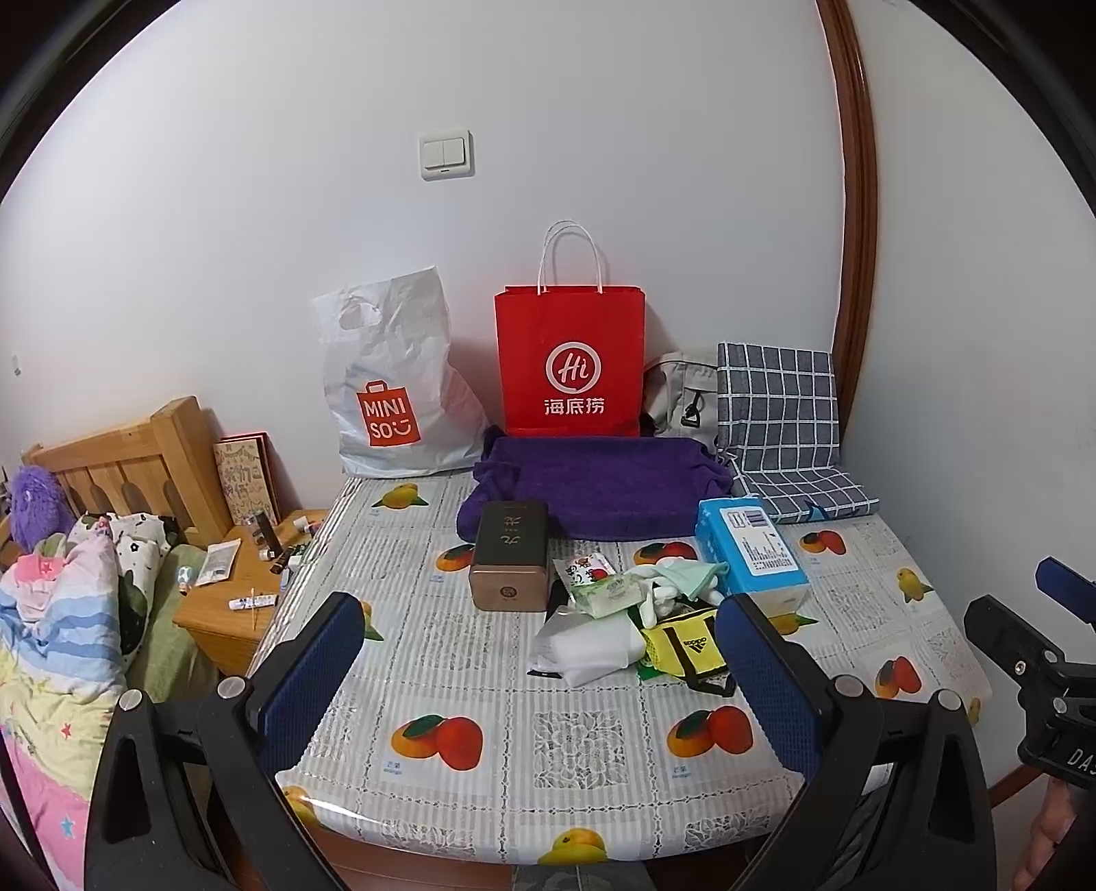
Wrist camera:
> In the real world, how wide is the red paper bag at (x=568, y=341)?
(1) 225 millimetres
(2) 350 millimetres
(1) 225 millimetres
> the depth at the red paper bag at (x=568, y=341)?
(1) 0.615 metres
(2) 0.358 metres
(1) 0.615 metres
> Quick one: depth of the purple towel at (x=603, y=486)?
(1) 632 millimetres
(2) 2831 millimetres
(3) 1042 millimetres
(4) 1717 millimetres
(1) 632 millimetres
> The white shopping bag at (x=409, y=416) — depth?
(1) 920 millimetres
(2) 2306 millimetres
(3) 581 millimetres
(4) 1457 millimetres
(3) 581 millimetres
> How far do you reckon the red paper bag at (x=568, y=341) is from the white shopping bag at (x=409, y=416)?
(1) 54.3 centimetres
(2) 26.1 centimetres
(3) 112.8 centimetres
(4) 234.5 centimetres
(2) 26.1 centimetres
